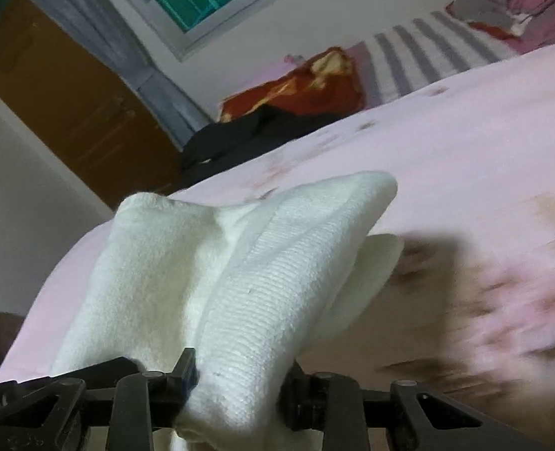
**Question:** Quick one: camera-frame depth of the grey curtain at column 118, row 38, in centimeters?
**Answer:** 162

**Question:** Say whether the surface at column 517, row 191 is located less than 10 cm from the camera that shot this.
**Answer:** no

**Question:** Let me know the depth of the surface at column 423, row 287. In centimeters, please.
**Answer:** 24

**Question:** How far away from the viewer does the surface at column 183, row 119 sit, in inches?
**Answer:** 74

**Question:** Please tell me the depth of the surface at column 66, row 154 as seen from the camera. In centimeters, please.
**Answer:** 225

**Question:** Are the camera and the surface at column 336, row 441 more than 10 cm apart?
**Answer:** no

